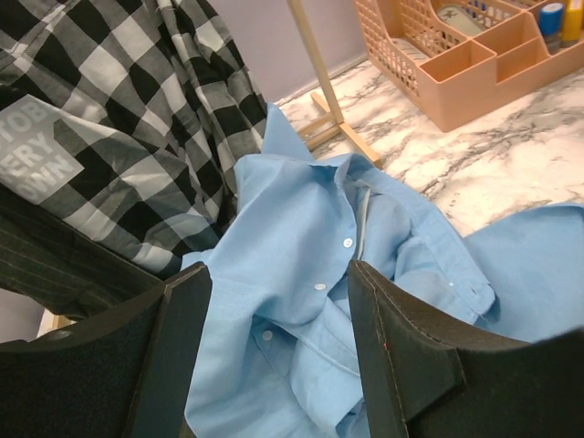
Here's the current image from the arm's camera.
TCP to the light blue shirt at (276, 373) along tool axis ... 4.0 cm
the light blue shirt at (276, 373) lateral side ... left
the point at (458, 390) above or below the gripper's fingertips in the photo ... below
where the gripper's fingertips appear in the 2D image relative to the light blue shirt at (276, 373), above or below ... above
